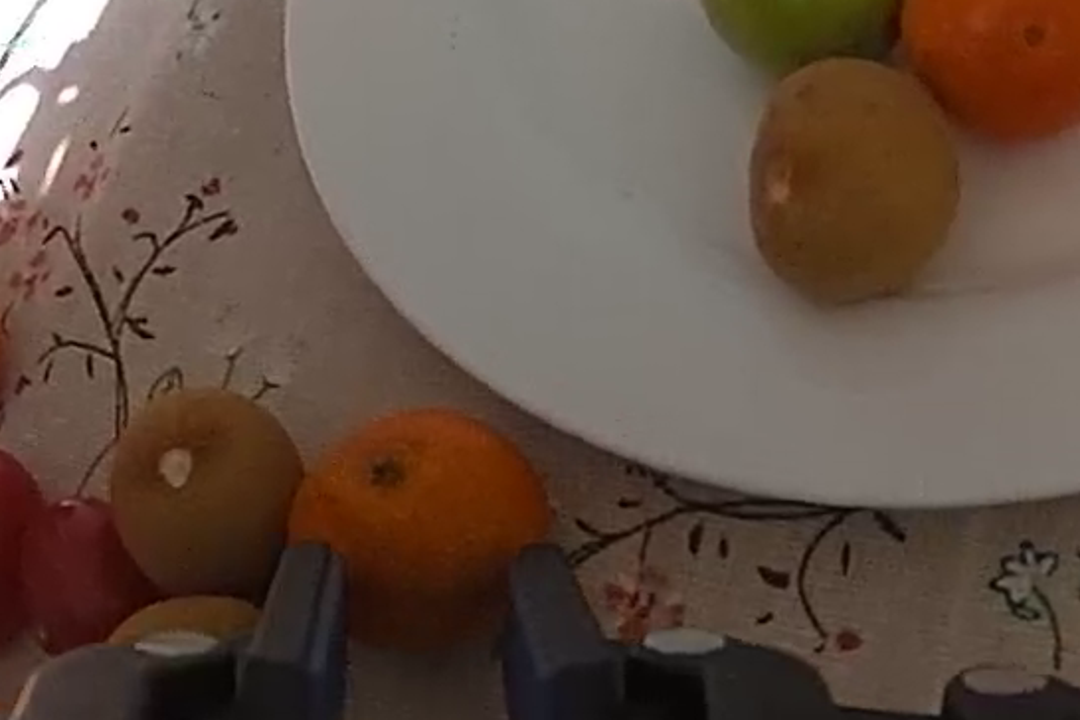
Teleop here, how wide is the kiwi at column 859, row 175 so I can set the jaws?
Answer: 26 mm.
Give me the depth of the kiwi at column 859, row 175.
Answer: 168 mm.
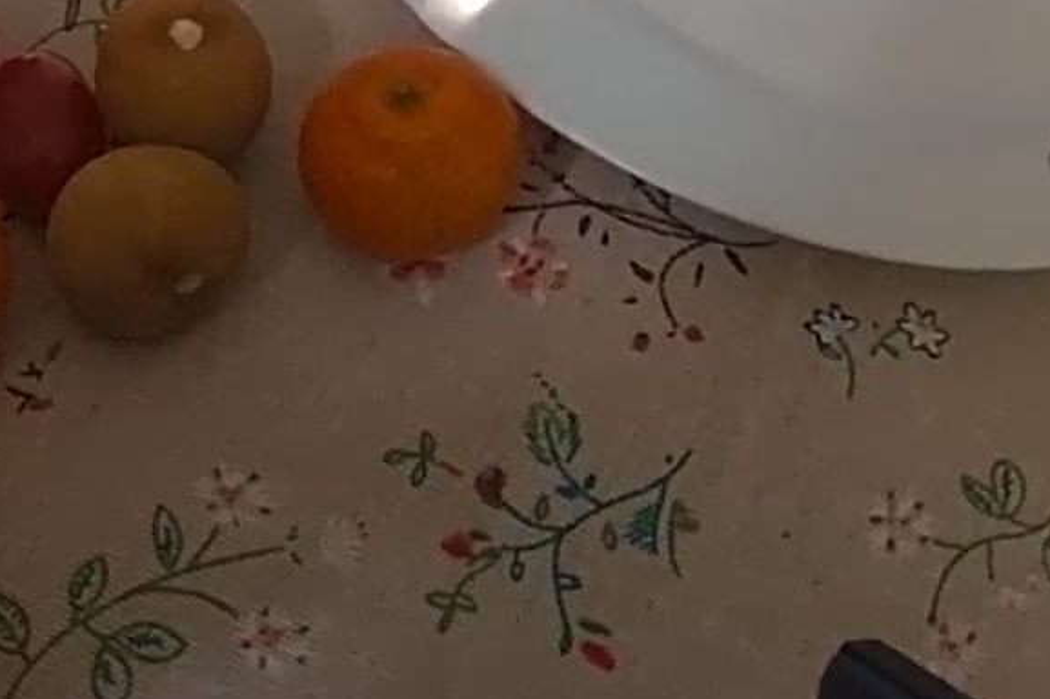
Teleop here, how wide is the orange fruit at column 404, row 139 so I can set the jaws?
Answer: 32 mm.
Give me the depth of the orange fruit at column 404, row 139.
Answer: 187 mm.
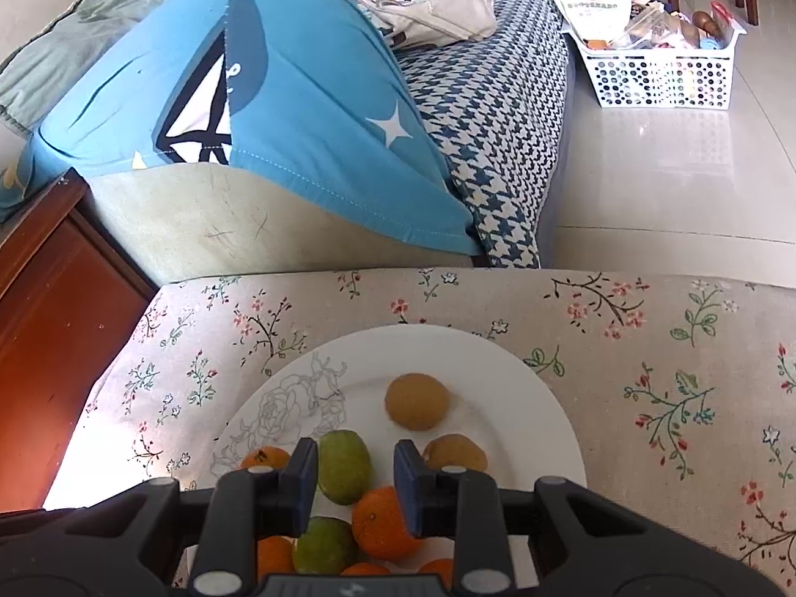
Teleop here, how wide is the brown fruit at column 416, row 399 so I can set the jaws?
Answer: 31 mm.
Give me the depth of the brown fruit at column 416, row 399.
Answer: 215 mm.
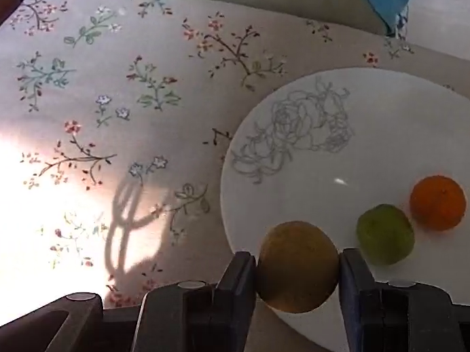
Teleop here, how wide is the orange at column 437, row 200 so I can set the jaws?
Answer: 33 mm.
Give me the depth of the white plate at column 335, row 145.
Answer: 322 mm.
